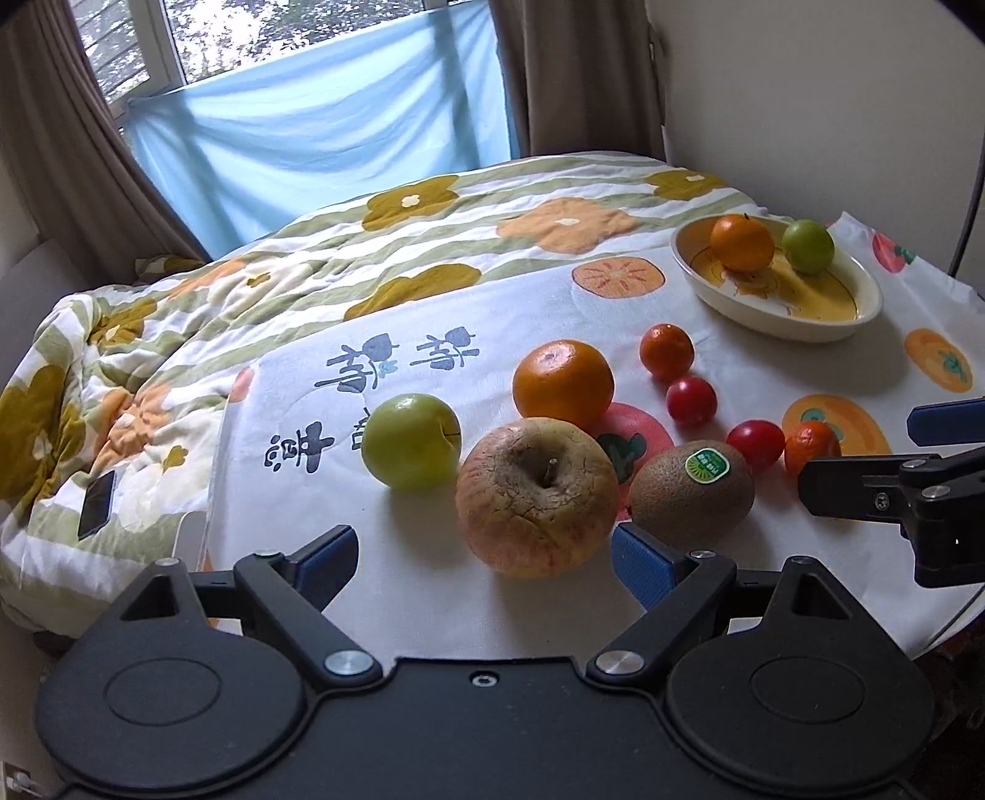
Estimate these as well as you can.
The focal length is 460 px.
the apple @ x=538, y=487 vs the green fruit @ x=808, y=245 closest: the apple
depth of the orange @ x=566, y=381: 0.246 m
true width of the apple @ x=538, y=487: 0.069 m
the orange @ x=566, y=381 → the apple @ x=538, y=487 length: 0.082 m
